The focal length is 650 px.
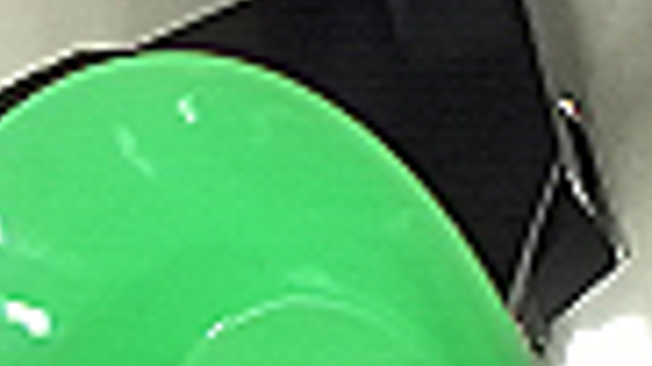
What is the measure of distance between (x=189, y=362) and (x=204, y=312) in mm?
16

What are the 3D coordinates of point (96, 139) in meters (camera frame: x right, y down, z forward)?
(-0.060, -0.011, 0.185)

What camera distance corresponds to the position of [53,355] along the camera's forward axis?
0.626 feet

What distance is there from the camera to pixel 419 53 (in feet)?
1.67

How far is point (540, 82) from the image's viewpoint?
45.7 cm

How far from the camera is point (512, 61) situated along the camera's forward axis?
47.1 centimetres

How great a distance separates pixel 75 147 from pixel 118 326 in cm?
5.2

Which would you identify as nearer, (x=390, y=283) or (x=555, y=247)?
(x=390, y=283)

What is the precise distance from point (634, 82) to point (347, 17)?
365 mm

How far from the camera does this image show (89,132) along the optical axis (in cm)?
18.5

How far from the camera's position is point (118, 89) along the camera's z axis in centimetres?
18.1

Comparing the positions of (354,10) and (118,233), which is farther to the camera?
(354,10)

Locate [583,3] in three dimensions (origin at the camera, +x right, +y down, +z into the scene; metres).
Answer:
(0.299, -0.209, 0.739)

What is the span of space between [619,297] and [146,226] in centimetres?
63.5

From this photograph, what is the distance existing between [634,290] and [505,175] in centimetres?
33.7

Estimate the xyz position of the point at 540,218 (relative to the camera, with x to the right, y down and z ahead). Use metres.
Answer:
(0.148, 0.024, 0.431)

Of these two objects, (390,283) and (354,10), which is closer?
(390,283)

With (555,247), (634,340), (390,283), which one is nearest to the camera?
(390,283)

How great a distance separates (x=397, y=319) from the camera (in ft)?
0.53

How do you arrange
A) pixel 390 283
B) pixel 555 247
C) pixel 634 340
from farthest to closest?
pixel 634 340
pixel 555 247
pixel 390 283

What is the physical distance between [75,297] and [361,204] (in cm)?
9.1

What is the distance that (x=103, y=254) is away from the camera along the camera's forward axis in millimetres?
190

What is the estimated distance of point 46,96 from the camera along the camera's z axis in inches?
7.30
